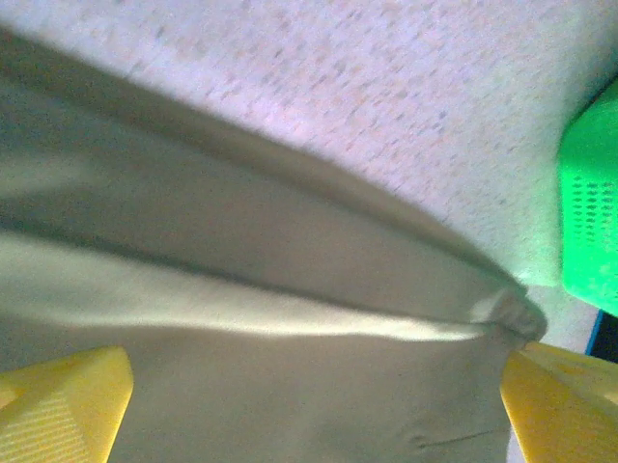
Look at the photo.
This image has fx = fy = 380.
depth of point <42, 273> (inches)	5
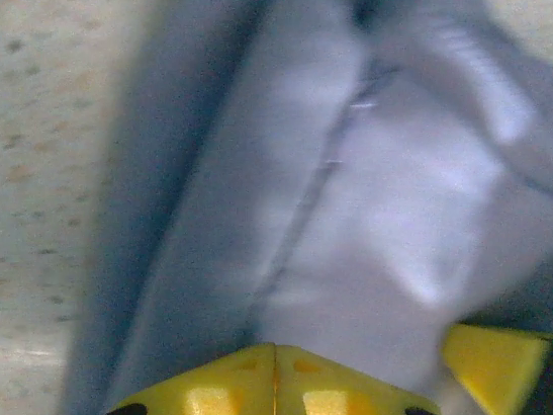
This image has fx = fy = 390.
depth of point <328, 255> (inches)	5
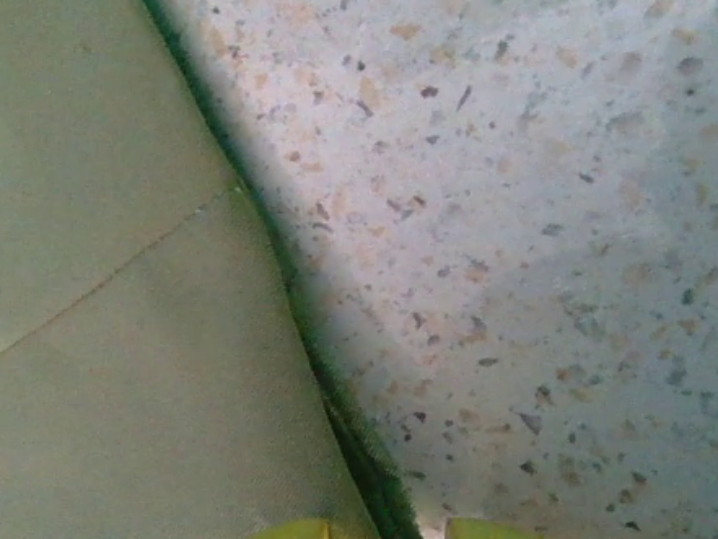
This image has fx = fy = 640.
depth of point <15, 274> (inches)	6
